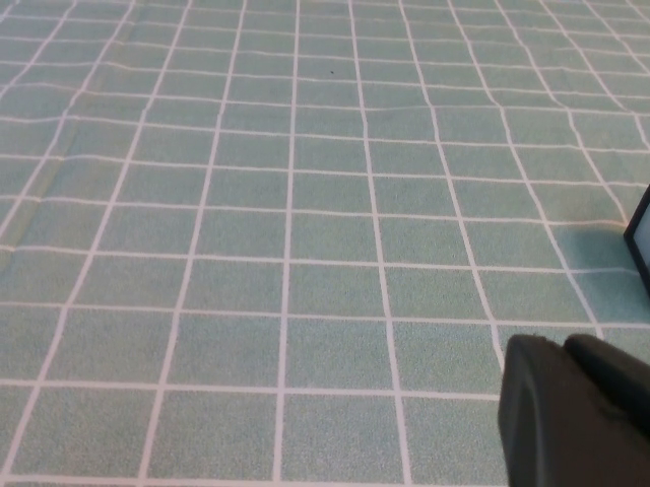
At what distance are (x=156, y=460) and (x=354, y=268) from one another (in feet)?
0.43

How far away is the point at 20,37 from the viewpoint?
472 millimetres

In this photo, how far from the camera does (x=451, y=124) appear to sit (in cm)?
41.5

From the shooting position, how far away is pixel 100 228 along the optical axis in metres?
0.32

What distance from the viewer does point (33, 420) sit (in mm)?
233

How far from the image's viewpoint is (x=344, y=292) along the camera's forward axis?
11.53 inches

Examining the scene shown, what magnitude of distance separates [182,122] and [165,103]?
1.05 inches

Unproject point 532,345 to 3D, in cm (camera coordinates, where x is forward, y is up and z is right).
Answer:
(10.5, -1.5, 3.6)

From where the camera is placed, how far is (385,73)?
465 millimetres

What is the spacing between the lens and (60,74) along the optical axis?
0.43m

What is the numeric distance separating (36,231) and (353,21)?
33.7cm

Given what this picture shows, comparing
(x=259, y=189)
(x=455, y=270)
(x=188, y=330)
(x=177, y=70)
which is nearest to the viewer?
(x=188, y=330)

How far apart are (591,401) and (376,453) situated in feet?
0.52

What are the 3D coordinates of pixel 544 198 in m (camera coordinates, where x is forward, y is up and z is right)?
(0.358, 0.034, 0.129)

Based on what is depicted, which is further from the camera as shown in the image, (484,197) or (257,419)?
(484,197)

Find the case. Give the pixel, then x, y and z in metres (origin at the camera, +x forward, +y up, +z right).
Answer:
[640,238], at (0.318, 0.010, 0.163)

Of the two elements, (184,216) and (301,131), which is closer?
(184,216)

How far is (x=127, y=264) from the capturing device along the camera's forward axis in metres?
0.30
